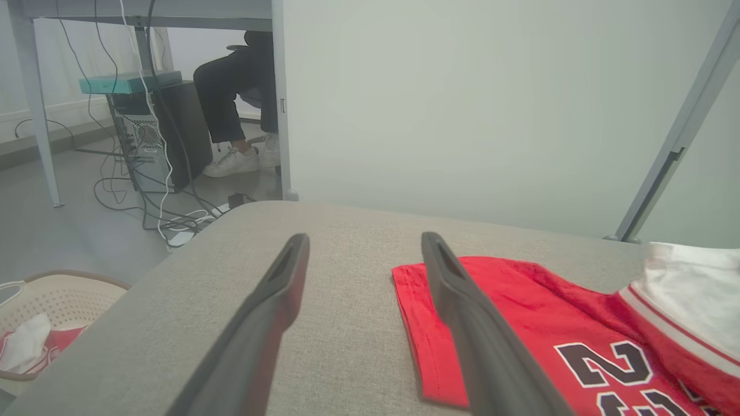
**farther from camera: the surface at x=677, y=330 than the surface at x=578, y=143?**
Nope

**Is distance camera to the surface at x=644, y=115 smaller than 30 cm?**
Nope

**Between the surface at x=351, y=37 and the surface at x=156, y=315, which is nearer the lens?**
It looks like the surface at x=156, y=315 is nearer.

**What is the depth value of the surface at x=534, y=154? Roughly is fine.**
I'd say 73 cm.

